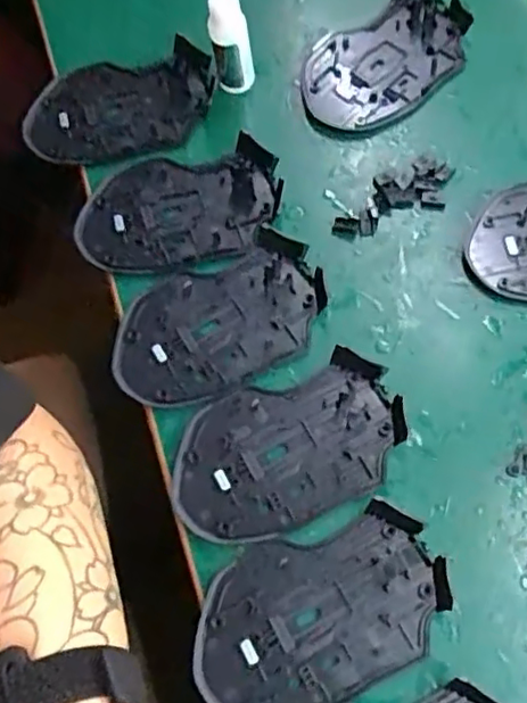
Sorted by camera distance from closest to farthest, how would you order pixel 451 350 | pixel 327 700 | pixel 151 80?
1. pixel 327 700
2. pixel 451 350
3. pixel 151 80

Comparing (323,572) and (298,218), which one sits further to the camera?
(298,218)

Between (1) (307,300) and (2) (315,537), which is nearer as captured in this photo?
(2) (315,537)

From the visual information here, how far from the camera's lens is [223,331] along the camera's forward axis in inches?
14.32

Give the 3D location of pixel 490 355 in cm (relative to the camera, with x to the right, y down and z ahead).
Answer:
(11.7, 0.2, 34.3)

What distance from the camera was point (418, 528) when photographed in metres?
0.303

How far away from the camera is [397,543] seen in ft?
1.004

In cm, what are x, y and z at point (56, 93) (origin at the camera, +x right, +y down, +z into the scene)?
(-12.8, -16.0, 43.9)

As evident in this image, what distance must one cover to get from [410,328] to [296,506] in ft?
0.370

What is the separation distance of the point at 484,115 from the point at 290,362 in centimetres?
20.0

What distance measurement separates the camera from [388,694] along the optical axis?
0.283m

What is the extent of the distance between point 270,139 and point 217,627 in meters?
0.278

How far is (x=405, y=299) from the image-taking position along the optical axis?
365 millimetres

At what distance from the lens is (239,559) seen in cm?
31.3

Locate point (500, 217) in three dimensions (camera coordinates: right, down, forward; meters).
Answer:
(0.131, -0.074, 0.373)

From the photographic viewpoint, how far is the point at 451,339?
13.80 inches

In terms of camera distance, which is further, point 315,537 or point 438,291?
point 438,291

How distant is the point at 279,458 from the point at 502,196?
0.642 feet

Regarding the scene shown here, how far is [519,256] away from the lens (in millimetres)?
362

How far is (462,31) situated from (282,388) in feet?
0.877

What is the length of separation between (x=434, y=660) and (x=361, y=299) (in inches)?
7.15

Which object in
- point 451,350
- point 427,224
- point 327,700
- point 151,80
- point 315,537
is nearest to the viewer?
point 327,700

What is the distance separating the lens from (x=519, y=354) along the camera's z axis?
34.2 centimetres
